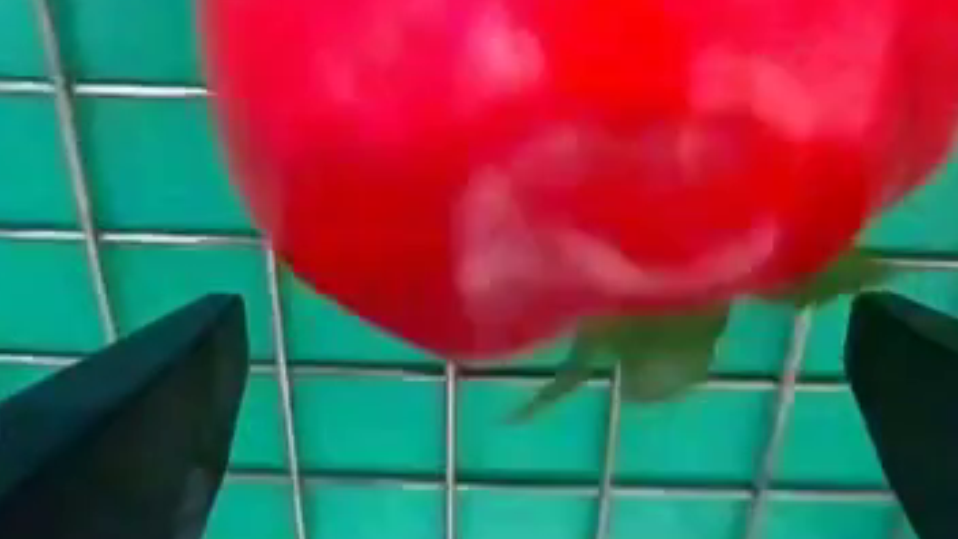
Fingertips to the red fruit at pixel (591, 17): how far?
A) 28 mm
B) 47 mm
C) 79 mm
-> B
